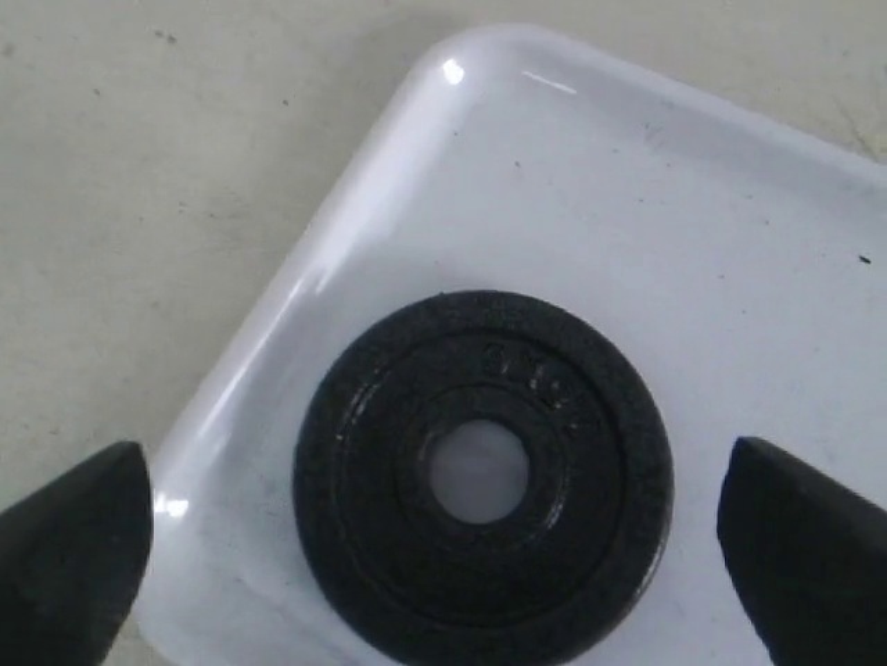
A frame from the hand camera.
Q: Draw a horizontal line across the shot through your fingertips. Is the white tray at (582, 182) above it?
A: Yes
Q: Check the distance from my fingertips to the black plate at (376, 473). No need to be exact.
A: 37 mm
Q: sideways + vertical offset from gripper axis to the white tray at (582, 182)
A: Right 40 mm; up 38 mm
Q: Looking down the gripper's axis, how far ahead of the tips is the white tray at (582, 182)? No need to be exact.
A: 84 mm
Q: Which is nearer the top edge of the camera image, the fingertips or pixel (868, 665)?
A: The fingertips
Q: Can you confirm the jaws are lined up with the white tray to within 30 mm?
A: No
